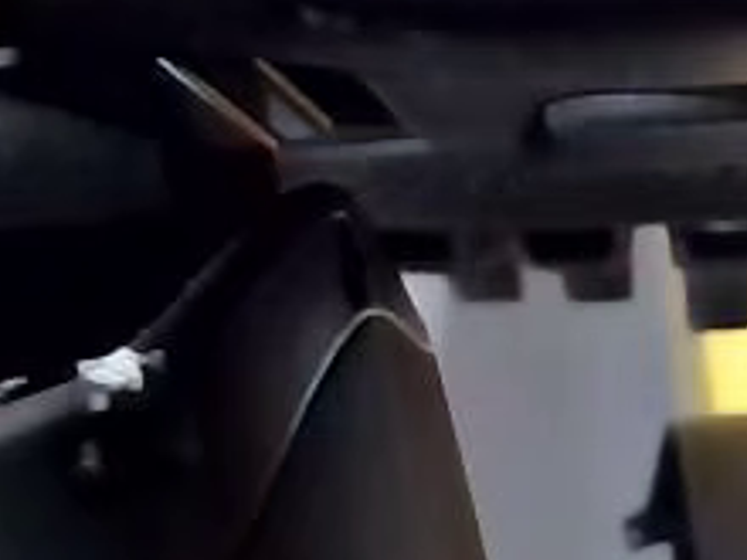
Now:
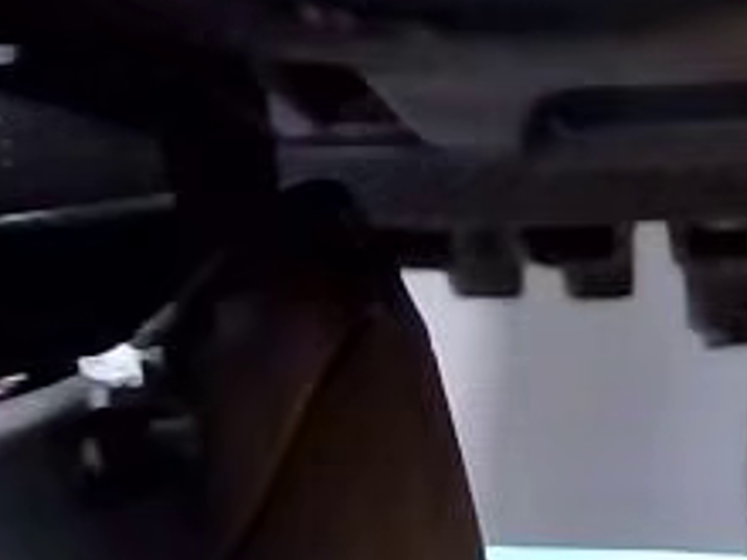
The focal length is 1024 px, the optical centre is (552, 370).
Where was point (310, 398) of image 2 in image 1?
on the gripper
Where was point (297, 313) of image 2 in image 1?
on the gripper
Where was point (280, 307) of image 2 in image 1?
on the gripper
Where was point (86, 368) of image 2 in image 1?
on the gripper
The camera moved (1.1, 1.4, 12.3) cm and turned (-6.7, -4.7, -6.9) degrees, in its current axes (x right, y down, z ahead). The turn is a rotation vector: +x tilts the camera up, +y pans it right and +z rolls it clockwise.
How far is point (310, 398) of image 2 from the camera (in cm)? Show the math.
Match in image 1: it moves with the camera, so can't triangulate
Depth ≈ 6.3 cm
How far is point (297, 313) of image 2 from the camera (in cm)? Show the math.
Match in image 1: it moves with the camera, so can't triangulate
Depth ≈ 6.4 cm
